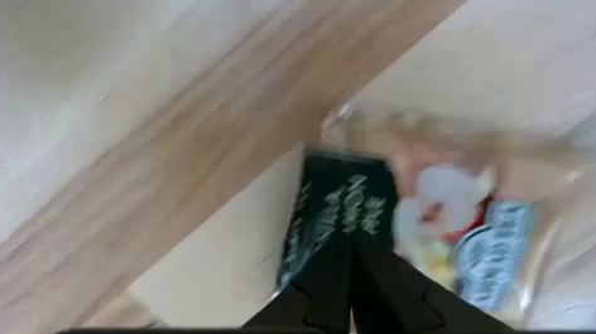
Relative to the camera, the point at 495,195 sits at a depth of 10.6 cm.
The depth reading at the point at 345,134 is 10.5 cm.
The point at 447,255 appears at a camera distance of 10.7 cm.
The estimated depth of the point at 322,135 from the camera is 10.6 cm.
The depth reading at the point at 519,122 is 10.2 cm.
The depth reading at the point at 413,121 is 10.3 cm.
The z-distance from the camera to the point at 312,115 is 10.5 cm.
